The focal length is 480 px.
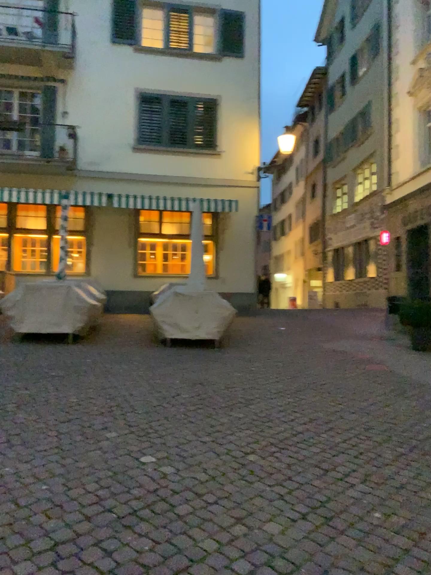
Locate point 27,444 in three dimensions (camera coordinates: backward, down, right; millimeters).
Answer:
(-3432, 1175, -1350)

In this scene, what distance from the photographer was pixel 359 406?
4715 mm

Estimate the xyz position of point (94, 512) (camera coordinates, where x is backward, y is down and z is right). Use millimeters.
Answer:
(-2600, 1257, -656)

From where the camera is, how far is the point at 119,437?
12.0ft

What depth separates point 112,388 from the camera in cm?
487

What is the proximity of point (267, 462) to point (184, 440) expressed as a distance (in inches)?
27.3

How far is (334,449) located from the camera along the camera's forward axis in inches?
143

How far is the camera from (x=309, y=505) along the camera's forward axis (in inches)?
109

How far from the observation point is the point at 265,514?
8.73 feet

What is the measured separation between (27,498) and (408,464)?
8.32 ft

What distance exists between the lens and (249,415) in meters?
4.35

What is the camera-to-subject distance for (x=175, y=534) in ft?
7.94

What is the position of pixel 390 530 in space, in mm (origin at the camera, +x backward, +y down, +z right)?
(-2559, 1334, 944)

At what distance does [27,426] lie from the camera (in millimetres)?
3766
